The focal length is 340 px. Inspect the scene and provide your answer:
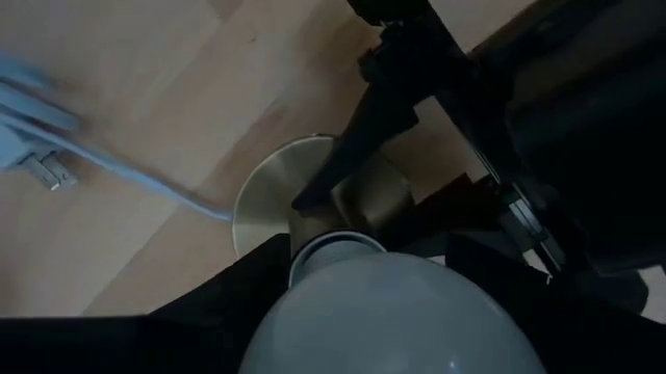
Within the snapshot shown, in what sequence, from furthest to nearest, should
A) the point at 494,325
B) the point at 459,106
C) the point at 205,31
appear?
the point at 205,31
the point at 459,106
the point at 494,325

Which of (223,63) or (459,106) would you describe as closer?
(459,106)

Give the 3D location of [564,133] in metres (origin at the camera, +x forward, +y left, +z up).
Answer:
(0.073, -0.050, 0.012)

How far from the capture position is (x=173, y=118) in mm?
173

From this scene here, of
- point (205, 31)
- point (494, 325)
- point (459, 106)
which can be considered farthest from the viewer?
point (205, 31)

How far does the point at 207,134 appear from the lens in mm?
177

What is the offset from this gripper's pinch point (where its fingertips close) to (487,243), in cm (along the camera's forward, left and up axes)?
(2.9, -5.2, -0.4)

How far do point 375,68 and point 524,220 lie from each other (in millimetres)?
87

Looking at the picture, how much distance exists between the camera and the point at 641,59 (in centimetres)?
6.3

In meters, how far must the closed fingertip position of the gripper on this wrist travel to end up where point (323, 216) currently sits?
0.062

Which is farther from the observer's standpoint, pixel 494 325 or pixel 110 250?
pixel 110 250

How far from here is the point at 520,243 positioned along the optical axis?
0.456 ft

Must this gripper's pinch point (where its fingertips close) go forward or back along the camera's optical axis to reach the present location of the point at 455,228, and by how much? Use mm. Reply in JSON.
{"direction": "forward", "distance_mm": 39}

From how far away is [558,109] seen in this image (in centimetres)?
7.3

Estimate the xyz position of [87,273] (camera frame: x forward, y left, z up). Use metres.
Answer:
(0.182, 0.135, -0.046)

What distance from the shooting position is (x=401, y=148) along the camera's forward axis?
0.625ft

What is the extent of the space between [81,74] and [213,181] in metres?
0.081

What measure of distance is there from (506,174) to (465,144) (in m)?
0.058

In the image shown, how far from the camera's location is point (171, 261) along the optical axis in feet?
0.609

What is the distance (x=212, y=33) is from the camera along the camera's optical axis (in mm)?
169

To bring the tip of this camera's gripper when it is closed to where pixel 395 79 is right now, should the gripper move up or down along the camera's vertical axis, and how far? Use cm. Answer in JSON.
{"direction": "up", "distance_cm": 5.8}

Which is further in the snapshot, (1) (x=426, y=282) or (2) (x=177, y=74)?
(2) (x=177, y=74)

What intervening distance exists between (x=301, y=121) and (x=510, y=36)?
0.341ft

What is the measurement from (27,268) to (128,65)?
120 mm

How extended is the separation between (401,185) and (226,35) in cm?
11.9

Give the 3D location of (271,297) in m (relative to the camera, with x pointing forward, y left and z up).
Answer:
(0.083, 0.016, -0.027)

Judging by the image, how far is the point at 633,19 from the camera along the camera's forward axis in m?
0.073
